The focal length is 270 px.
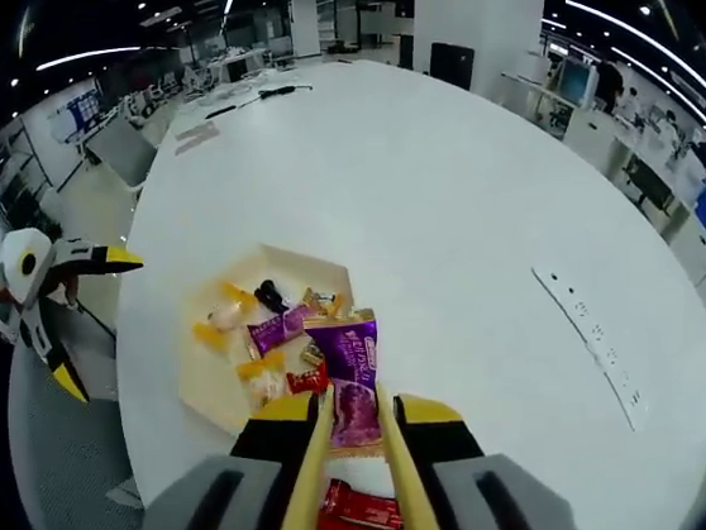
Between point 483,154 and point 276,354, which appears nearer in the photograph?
point 276,354

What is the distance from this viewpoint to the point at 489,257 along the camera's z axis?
32.4 centimetres

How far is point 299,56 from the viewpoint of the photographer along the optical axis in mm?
4491

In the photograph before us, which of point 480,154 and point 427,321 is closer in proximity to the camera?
point 427,321

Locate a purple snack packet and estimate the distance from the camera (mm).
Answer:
(353, 377), 127 mm

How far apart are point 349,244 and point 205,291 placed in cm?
19.0

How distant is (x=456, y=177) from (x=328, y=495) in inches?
19.41

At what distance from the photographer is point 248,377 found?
0.737 feet

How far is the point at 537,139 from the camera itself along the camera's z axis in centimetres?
59.2

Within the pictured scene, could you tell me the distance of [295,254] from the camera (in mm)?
294

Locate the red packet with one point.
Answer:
(363, 519)

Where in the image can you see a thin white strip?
[591,340]

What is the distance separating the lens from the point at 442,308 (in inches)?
11.09

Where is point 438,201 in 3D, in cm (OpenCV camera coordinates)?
(13.2, -10.0, 39.4)

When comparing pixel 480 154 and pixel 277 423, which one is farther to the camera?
pixel 480 154

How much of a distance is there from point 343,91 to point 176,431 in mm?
1010

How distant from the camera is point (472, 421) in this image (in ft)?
0.67

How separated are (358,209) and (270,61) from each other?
584.6cm

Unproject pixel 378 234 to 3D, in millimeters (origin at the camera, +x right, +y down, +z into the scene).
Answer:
(34, -41, 352)

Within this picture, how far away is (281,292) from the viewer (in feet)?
0.96
